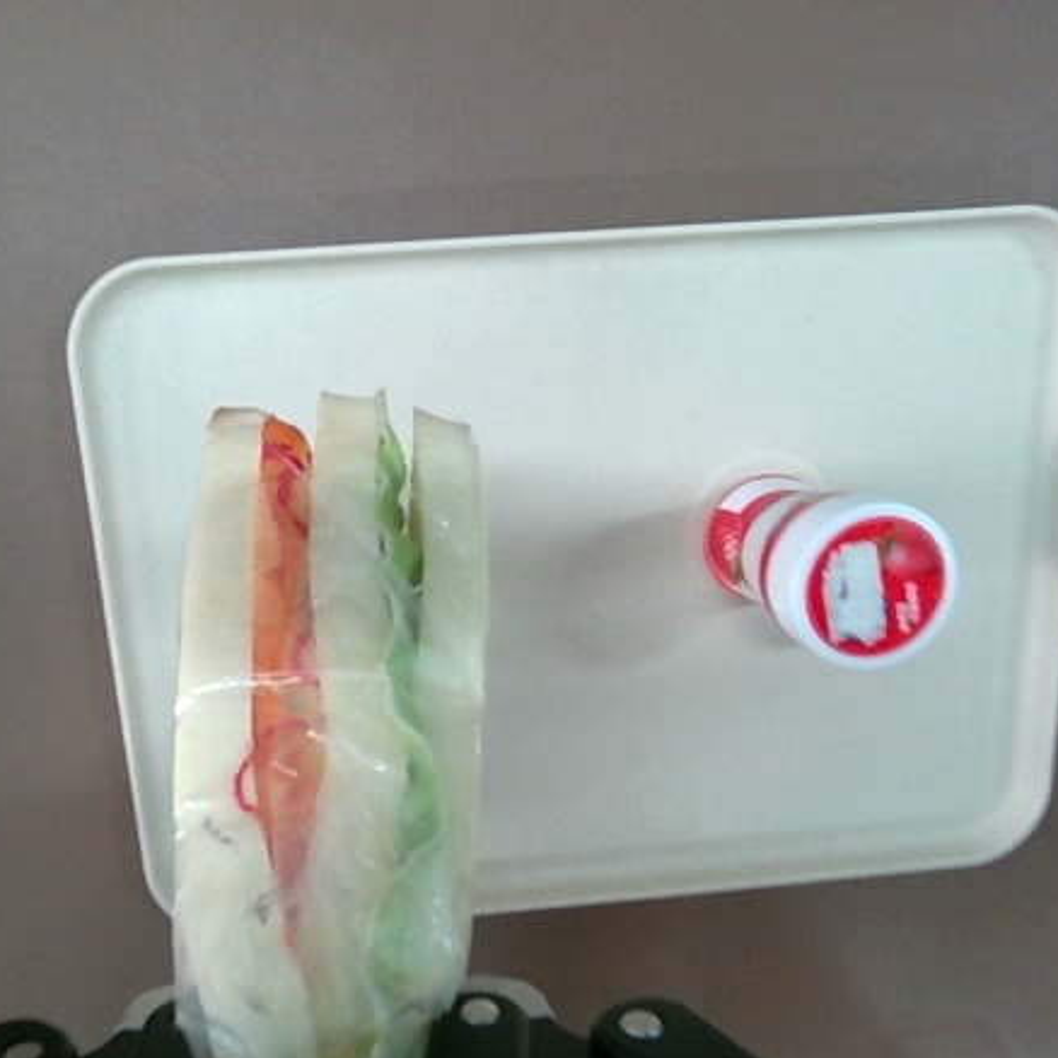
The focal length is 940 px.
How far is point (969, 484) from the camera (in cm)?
37.5
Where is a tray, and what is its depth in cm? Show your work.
Location: (907, 356)
Edge pixels: (581, 232), (620, 898)
Size in pixels = sqrt((620 - 581)^2 + (898 - 232)^2) = 667 px
Real size: about 27.3 cm
Distance = focal length * real size / size in pixels = 940 * 27.3 / 667 = 38.5 cm
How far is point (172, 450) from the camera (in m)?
0.348
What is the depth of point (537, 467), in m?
0.360
